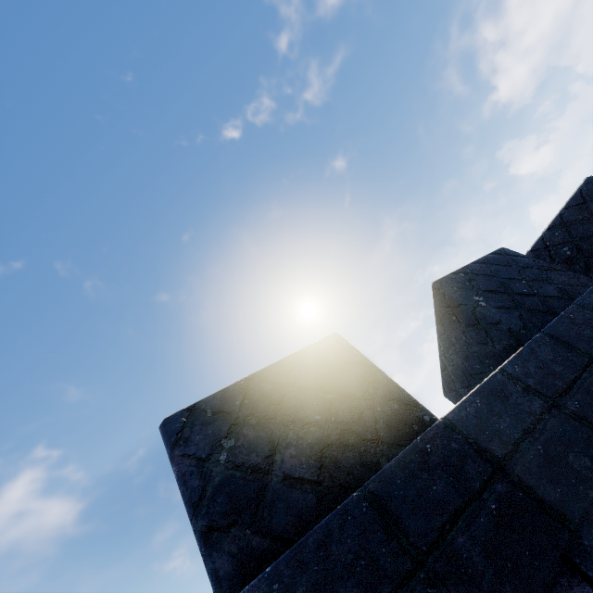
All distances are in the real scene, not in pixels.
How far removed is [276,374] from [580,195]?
489cm

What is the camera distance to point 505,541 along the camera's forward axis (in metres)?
1.03

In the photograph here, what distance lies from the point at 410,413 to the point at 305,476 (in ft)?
2.32

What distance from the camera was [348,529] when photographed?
105 cm

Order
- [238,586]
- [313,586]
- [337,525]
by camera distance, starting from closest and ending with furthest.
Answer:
[313,586], [337,525], [238,586]

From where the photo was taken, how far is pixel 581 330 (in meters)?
1.90

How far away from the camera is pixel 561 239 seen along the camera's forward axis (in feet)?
13.1

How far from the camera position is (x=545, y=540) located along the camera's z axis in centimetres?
103

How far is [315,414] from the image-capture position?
172 cm

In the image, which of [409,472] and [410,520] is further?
[409,472]

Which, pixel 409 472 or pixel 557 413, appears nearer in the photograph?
pixel 409 472

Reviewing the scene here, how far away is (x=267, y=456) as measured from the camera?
1.53 metres

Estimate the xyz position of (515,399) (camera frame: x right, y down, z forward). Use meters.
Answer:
(1.09, 0.52, 1.48)

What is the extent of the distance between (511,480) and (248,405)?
1291mm

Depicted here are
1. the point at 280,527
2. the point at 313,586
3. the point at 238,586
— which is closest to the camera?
the point at 313,586

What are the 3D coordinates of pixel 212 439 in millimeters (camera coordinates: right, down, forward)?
(-453, 774, 1603)

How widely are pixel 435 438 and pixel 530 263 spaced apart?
2.79 m

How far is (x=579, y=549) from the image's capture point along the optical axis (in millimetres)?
1014

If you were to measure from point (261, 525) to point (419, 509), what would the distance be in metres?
0.67

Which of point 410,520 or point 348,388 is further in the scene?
point 348,388

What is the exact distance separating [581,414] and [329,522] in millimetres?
1314

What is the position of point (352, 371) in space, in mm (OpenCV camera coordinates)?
(375, 498, 1981)

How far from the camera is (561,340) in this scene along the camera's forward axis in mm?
1823
